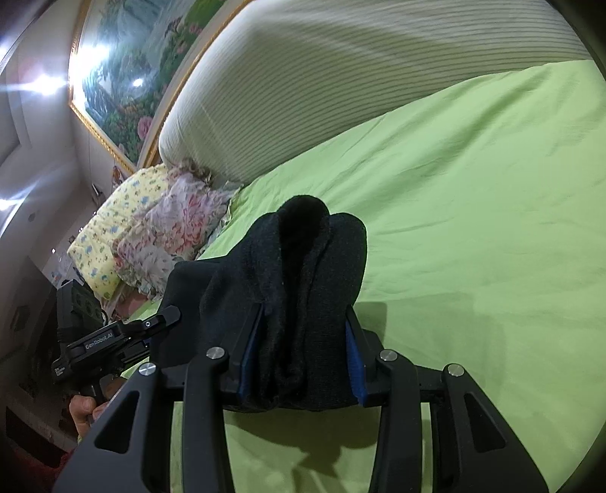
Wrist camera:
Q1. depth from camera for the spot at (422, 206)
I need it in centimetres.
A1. It's roughly 21.9 cm from the lens.

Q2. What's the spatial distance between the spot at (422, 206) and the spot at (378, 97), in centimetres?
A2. approx 24.3 cm

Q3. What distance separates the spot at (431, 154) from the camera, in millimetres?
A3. I'd estimate 237 mm.

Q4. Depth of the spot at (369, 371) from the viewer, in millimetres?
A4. 70 mm from the camera.

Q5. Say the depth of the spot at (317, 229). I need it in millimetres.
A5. 129 mm.

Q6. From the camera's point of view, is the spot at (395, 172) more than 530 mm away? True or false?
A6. false

